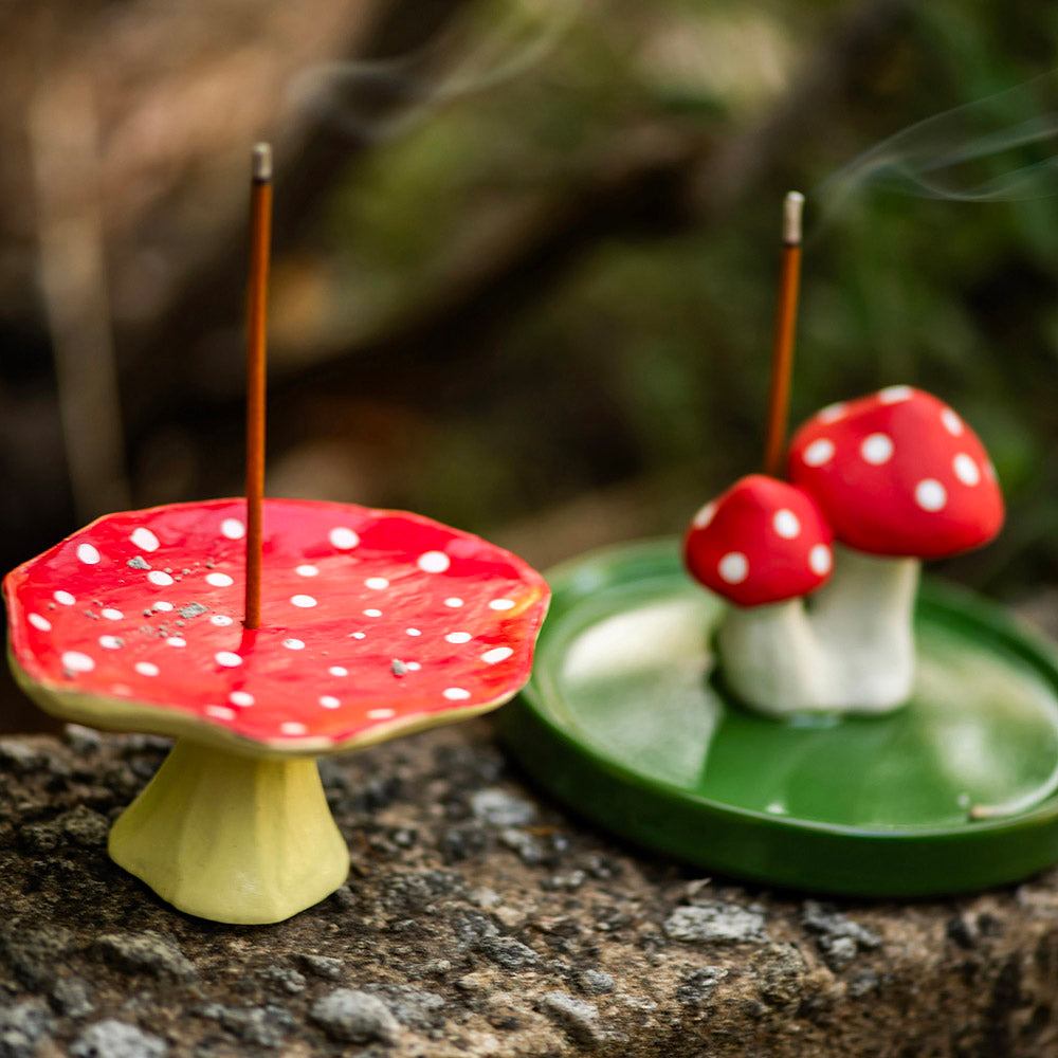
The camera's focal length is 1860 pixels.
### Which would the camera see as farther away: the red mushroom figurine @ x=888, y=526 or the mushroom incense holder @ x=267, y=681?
the red mushroom figurine

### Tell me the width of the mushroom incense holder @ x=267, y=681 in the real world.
0.094 metres

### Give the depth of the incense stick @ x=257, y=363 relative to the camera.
0.326 metres

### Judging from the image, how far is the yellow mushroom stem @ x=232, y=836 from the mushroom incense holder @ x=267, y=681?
0.040 metres

